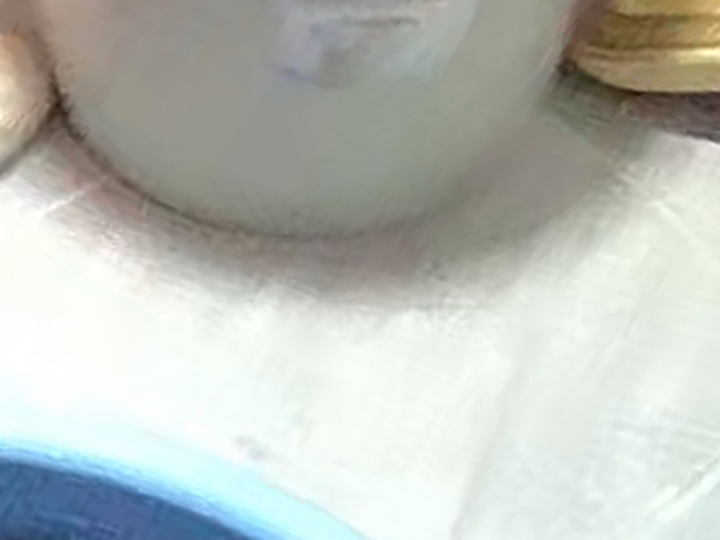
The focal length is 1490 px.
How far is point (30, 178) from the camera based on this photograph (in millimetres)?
744

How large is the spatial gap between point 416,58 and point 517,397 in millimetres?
167

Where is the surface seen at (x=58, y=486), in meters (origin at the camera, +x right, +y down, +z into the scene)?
(-0.094, 0.068, 0.471)

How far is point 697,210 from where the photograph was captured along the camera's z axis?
0.774 m

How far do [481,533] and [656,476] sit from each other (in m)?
0.087

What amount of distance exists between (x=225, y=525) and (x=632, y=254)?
1.141 ft

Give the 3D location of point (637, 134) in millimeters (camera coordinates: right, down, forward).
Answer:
(154, -75, 822)

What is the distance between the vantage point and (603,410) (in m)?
0.695

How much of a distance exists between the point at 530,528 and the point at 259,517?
0.224 m

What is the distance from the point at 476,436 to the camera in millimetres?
686

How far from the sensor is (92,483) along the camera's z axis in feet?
1.535

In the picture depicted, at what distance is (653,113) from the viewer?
0.825 meters

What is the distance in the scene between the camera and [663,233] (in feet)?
2.497

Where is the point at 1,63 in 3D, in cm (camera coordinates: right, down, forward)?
(-18.0, -10.3, 75.1)

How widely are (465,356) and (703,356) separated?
0.377ft

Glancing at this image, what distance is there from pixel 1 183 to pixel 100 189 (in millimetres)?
48

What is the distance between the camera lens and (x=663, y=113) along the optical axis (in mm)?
823

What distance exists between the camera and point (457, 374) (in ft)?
2.311
